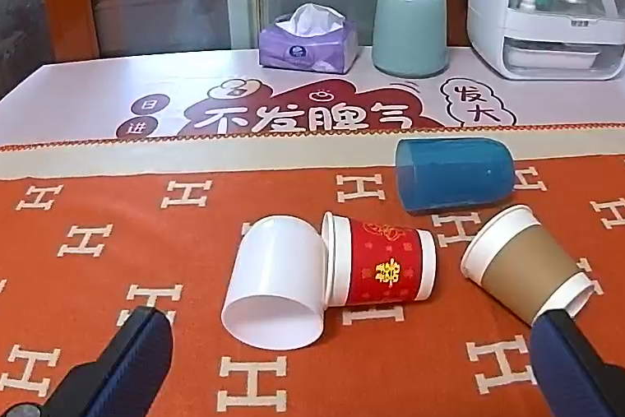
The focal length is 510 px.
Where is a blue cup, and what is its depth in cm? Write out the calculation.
Position in the image: (441, 173)
Opposite edges: (396, 177), (514, 173)
Apparent span = sqrt((514 - 396)**2 + (177 - 173)**2) = 118 px
Actual span ~ 11.1 cm
Depth = focal length * actual span / apparent span = 510 * 11.1 / 118 = 48.0 cm
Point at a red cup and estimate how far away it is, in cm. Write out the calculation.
Position in the image: (377, 266)
Opposite edges: (377, 225), (382, 303)
Apparent span = sqrt((382 - 377)**2 + (303 - 225)**2) = 78 px
Actual span ~ 5.6 cm
Depth = focal length * actual span / apparent span = 510 * 5.6 / 78 = 36.6 cm
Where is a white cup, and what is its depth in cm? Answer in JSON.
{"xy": [276, 284], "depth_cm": 31.7}
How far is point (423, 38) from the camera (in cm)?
71.0
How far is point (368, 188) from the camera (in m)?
0.503
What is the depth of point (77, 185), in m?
0.492
